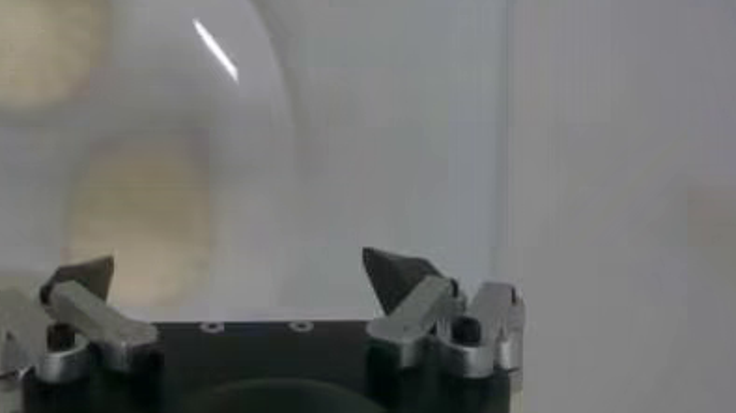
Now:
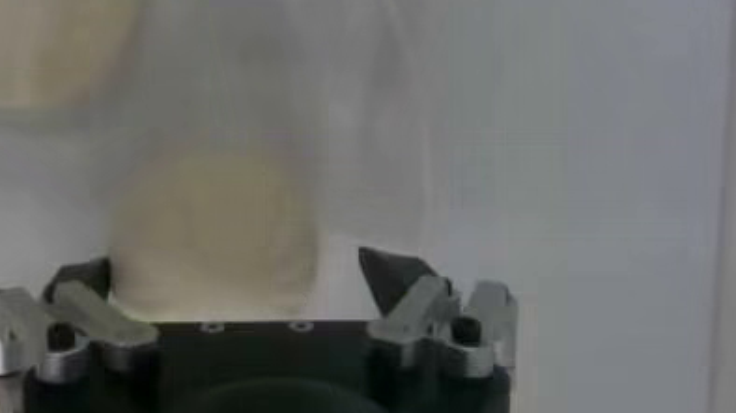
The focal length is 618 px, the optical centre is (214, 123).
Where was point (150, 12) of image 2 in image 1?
[111, 48]
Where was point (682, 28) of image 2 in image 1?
[470, 95]
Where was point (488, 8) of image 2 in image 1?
[341, 69]
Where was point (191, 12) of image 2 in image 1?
[139, 51]
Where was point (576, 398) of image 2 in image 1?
hidden
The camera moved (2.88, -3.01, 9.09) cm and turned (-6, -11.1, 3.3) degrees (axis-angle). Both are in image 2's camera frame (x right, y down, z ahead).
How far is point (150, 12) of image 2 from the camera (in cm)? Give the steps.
In image 1: (111, 48)
Lens distortion: small
With the camera's turn undone = (111, 48) rotated by (6, 11.1, -3.3) degrees = (225, -15)
Disparity in x = 225 - 150 = 75 px
Pixels from centre = 225 - 214 = 11 px
Depth = (focal length * move right - pixels from centre * move ahead) / disparity = (618 * 2.88 - 11 * 9.09) / 75 = (1779.84 - 99.99) / 75 = 1679.85 / 75 = 22.4 cm
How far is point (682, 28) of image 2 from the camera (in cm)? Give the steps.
In image 1: (470, 95)
Lens distortion: too large to triangulate
Depth ≈ 31.2 cm
